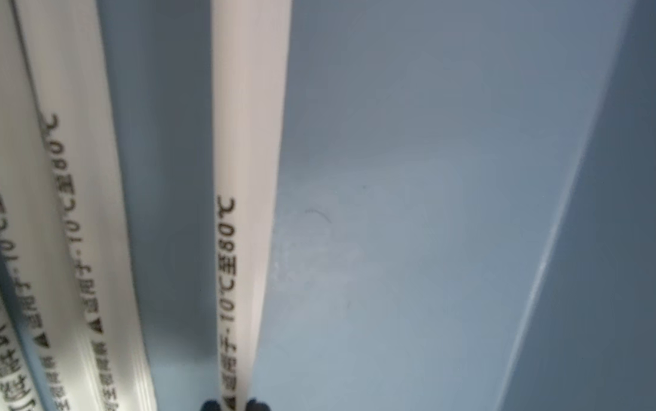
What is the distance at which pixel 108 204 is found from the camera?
0.241 ft

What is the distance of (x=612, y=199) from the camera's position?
0.419ft

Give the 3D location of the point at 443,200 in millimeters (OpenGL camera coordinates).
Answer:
(29, 1, -115)

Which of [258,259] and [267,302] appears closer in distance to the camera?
[258,259]

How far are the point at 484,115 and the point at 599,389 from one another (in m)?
0.095

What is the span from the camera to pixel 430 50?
9.3cm

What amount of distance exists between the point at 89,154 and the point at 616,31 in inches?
4.93

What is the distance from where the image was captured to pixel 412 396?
152 mm

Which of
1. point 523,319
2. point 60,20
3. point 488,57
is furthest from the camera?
point 523,319

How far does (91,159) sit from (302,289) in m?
0.062

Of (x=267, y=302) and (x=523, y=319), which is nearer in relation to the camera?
(x=267, y=302)

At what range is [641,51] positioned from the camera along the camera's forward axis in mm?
114

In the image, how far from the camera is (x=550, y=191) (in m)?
0.131

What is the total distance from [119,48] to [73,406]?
0.079 metres

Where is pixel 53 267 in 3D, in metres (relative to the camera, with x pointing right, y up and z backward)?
(-0.056, -0.012, -0.073)

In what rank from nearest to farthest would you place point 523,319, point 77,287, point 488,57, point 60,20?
1. point 60,20
2. point 77,287
3. point 488,57
4. point 523,319

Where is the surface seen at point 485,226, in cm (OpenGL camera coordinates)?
(4.3, -0.6, -12.7)

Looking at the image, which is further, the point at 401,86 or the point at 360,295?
the point at 360,295

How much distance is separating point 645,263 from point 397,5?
9.5 cm

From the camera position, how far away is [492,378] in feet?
0.548

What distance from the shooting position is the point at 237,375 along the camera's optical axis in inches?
3.30

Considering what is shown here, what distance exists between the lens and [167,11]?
67 millimetres

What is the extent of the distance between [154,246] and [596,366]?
138 mm
